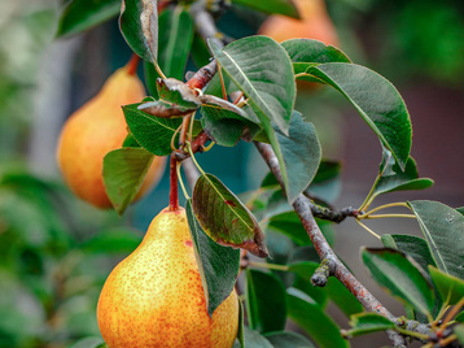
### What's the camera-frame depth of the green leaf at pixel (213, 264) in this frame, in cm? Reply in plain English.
The camera is 46.4 cm from the green leaf at pixel (213, 264).

